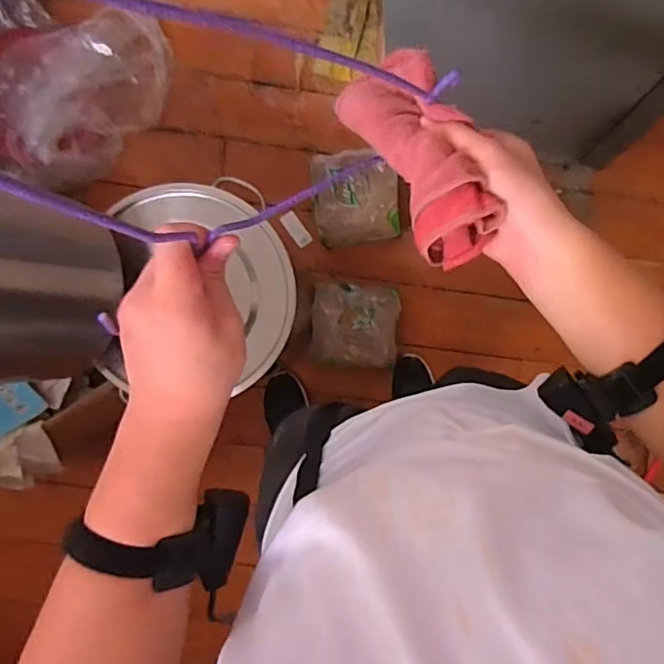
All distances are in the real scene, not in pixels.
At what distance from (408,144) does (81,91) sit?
128.1 cm

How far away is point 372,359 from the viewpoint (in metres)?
1.330

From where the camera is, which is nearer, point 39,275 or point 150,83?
point 39,275

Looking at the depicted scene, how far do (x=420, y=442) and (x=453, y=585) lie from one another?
151 millimetres

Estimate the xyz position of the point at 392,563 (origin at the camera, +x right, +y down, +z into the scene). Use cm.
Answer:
(3.6, 12.9, 30.2)

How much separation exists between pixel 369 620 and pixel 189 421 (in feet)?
0.572

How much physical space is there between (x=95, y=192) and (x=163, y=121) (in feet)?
0.828

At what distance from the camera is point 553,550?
0.838 ft

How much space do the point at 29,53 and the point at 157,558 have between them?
1.409 metres

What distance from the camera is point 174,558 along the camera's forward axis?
0.389m

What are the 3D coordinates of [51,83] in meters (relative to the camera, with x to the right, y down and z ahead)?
(-0.629, -0.576, 1.420)

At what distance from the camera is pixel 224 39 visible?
4.960 feet

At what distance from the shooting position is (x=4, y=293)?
890 mm

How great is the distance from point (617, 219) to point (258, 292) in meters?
0.977

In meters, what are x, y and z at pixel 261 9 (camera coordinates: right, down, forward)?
(-0.164, -0.837, 1.505)

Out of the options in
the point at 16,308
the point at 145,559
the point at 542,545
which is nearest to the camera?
the point at 542,545

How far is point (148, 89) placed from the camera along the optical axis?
4.953 ft

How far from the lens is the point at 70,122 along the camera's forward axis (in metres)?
1.438

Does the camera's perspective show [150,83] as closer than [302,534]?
No

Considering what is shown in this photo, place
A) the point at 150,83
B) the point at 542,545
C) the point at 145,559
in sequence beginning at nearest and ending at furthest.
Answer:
the point at 542,545 → the point at 145,559 → the point at 150,83

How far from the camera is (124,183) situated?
1535mm

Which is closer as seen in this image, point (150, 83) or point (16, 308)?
point (16, 308)

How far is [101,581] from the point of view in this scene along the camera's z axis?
1.238ft
